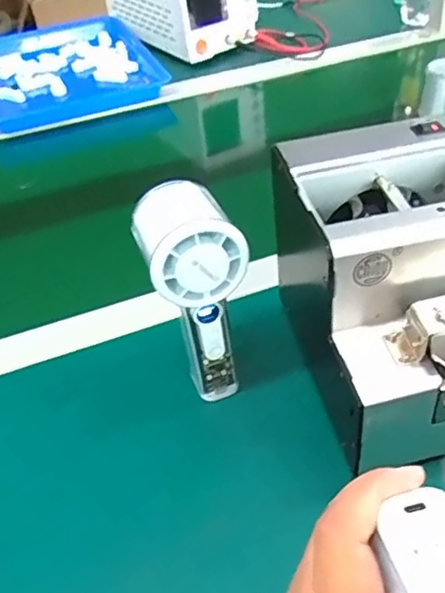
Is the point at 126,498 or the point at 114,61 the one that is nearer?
the point at 126,498

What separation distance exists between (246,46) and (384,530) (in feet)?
3.059

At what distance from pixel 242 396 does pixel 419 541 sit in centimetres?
26.5

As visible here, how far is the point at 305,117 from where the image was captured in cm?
104.1

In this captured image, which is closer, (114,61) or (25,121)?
(25,121)

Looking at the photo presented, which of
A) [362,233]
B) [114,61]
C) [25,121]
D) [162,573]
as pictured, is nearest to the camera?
[362,233]

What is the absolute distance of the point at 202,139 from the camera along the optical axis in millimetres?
1052

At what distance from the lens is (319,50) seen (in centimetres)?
98.0

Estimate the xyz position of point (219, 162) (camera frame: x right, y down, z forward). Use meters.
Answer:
(-0.001, -0.231, 1.081)

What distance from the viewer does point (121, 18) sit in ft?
3.639

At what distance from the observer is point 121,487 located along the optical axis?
41.2 cm

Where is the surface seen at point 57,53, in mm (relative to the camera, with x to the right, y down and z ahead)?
(-267, -396, 1059)

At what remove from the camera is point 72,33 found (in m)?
1.137

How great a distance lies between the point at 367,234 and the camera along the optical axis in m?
0.318

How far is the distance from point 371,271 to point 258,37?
780 mm

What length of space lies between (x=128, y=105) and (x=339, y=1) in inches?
23.51

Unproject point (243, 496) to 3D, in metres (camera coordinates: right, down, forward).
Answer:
(0.015, 0.139, 0.403)

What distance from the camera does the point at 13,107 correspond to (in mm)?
916

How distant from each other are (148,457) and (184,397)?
5.1cm

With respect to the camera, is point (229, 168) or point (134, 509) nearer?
point (134, 509)

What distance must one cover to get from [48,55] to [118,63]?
0.132 meters

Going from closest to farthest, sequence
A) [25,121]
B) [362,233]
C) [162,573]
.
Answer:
[362,233] < [162,573] < [25,121]

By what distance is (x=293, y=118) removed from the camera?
1045 mm
